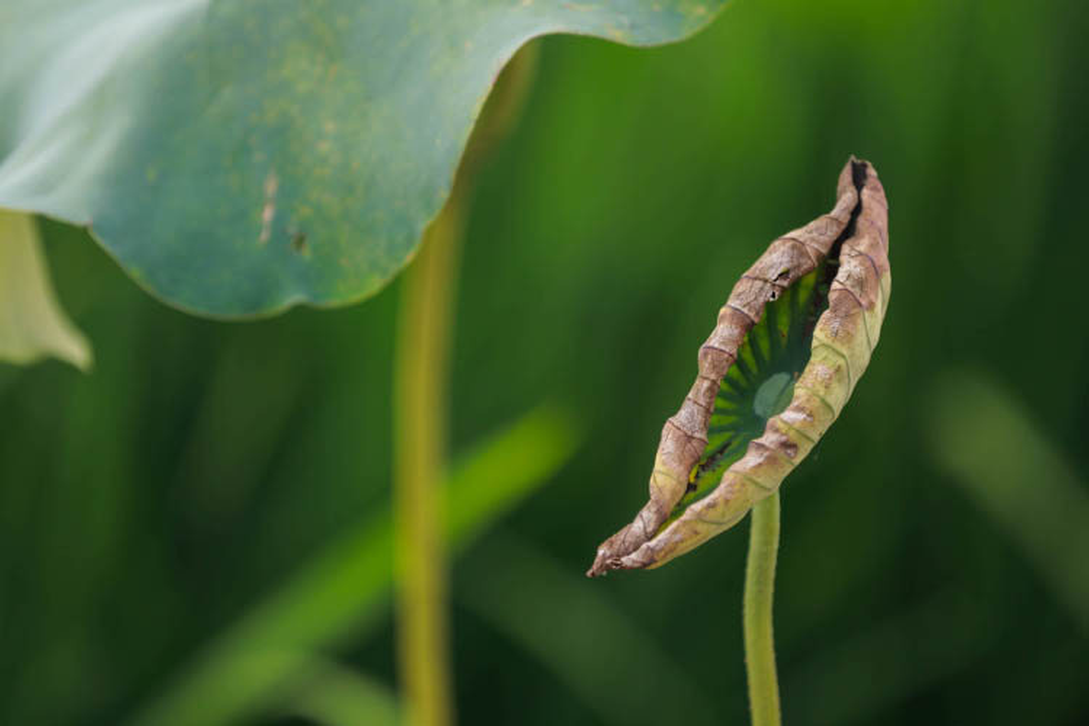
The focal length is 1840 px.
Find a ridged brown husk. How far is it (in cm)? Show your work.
Location: (812, 386)
Edge pixels: (646, 567), (884, 198)
Size in pixels = sqrt((884 - 646)^2 + (567 - 198)^2) = 439 px
Physical size: about 12.0 cm
Distance = focal length * physical size / size in pixels = 1840 * 12.0 / 439 = 50.3 cm
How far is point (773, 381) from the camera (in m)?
0.545
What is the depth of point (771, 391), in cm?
54.3
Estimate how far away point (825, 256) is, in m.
0.533
